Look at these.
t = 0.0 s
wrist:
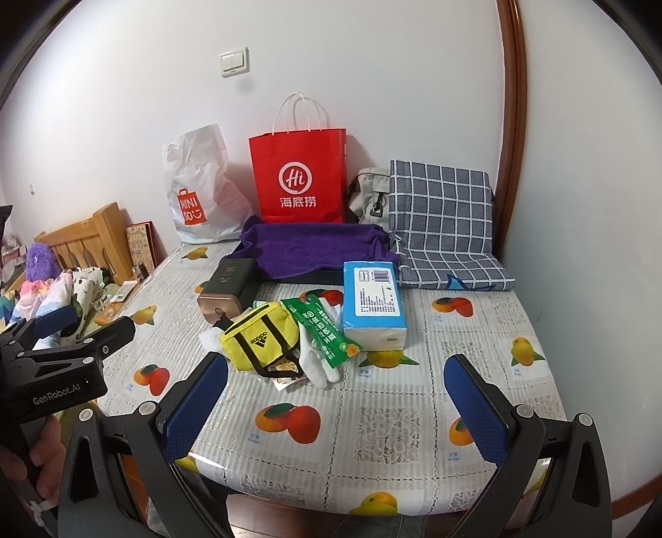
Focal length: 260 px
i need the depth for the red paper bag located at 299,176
approx. 591 mm
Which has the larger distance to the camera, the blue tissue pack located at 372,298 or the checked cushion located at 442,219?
the checked cushion
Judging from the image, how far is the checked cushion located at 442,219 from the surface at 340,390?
approx. 445 mm
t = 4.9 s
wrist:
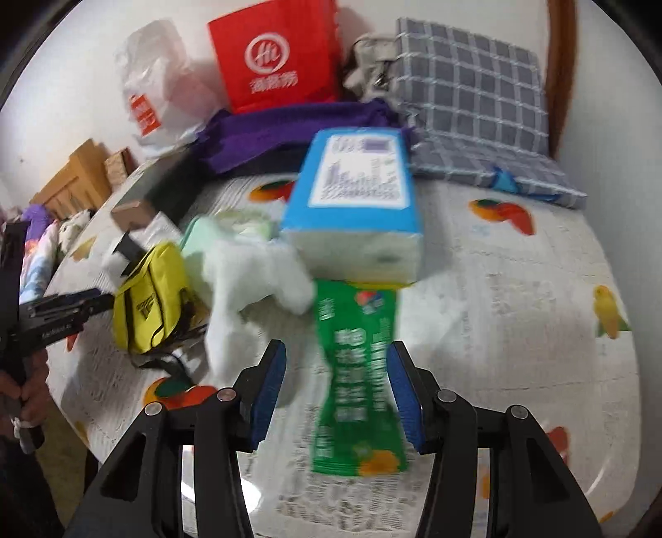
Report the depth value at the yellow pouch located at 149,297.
approx. 160 mm
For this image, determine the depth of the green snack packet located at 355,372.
approx. 152 mm
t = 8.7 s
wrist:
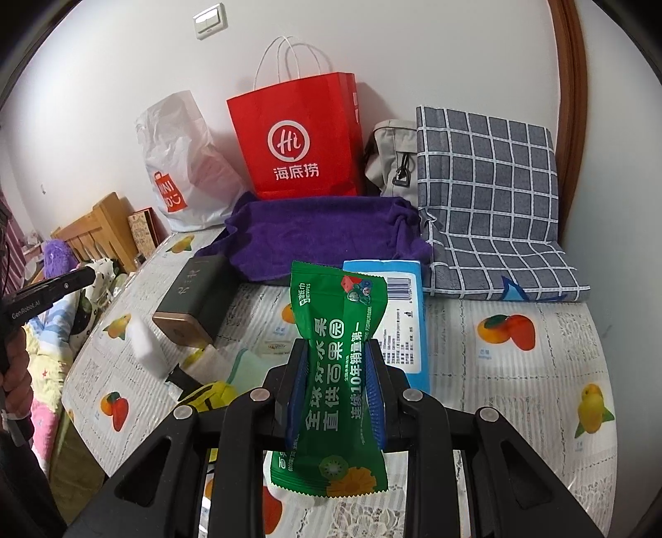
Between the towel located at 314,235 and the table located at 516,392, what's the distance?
approx. 387 mm
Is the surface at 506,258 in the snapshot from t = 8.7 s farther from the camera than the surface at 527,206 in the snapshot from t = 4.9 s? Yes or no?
yes
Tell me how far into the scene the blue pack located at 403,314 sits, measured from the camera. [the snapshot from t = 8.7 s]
approx. 231 mm
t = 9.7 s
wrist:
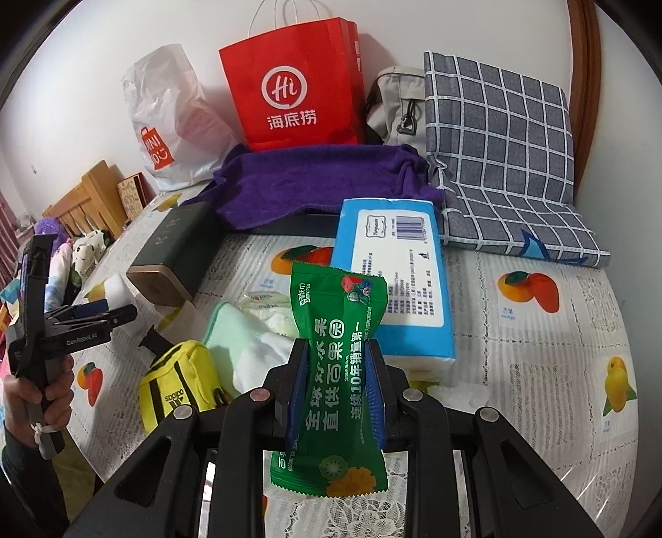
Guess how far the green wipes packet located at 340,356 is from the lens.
approx. 110 mm
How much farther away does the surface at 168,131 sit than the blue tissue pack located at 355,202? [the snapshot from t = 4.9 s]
approx. 221 mm
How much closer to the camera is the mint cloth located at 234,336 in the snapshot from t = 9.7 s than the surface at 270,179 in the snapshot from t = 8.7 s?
305 mm
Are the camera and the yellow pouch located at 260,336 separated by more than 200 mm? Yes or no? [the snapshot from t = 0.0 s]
yes
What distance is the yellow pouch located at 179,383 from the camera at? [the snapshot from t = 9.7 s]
approx. 161 mm
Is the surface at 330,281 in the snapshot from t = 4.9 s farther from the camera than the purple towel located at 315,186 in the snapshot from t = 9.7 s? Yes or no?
no
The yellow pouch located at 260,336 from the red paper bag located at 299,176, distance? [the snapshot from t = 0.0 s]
approx. 420 mm
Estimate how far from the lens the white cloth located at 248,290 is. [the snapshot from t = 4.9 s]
approx. 144 mm
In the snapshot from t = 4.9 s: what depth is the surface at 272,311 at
approx. 183 mm
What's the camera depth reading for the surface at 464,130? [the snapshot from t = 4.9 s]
approx. 308 mm
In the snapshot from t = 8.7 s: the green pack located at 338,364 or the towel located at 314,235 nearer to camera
the green pack
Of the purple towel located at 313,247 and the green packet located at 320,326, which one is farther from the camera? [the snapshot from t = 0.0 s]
the purple towel
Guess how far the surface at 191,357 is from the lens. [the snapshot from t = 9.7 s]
approx. 152 mm
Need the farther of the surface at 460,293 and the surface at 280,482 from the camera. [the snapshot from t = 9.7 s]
the surface at 460,293
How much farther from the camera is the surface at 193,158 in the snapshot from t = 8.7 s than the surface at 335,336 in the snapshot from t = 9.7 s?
293 mm
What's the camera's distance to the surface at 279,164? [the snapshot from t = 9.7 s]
approx. 429 mm
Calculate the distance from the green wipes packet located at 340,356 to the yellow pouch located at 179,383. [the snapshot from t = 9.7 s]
approx. 142 mm
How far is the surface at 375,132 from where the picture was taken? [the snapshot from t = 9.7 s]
approx. 396 mm
